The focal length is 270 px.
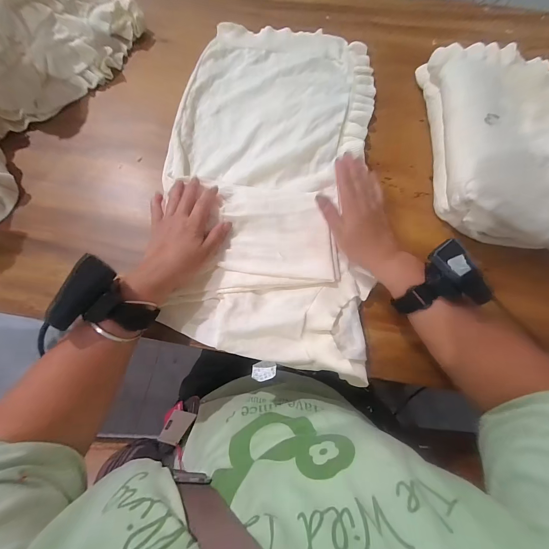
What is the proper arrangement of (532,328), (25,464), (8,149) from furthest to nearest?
(532,328) > (8,149) > (25,464)

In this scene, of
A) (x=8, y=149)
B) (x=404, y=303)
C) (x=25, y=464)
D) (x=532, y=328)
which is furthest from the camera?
(x=532, y=328)

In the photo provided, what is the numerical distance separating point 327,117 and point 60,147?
1.407ft

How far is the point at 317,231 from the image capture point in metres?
0.376

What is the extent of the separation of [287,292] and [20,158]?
46.2 centimetres

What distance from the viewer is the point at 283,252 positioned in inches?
14.57

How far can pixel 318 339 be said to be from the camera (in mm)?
335

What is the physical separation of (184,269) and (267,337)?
12.9cm

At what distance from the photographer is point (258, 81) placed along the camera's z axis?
47.2 centimetres

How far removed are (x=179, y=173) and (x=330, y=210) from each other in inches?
9.16

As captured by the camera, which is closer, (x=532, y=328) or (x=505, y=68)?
(x=505, y=68)

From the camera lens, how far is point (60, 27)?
0.433 m

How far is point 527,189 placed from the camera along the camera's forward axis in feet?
1.135

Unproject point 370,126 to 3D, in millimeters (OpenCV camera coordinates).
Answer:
(161, -249, 460)

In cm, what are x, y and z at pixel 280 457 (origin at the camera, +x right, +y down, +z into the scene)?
(0.5, 17.1, 25.6)

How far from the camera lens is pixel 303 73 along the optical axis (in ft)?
1.559

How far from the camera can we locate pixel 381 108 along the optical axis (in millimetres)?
518

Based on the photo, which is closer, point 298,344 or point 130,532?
point 130,532

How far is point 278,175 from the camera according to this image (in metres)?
0.422

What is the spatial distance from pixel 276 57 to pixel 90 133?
1.124 ft

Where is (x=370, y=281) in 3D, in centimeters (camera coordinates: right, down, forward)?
(12.9, 0.9, 36.9)

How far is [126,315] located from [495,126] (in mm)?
503

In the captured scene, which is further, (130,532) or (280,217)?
(280,217)
